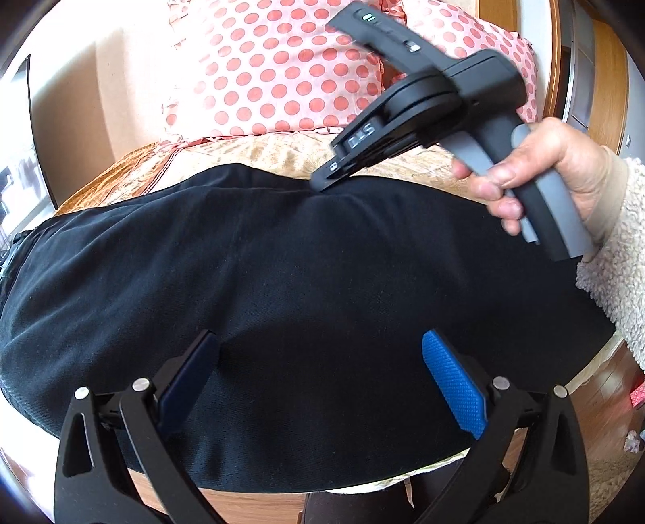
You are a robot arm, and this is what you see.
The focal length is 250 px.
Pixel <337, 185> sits 21 cm from the camera.
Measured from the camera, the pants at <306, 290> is 14 cm away.
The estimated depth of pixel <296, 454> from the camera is 8 cm.
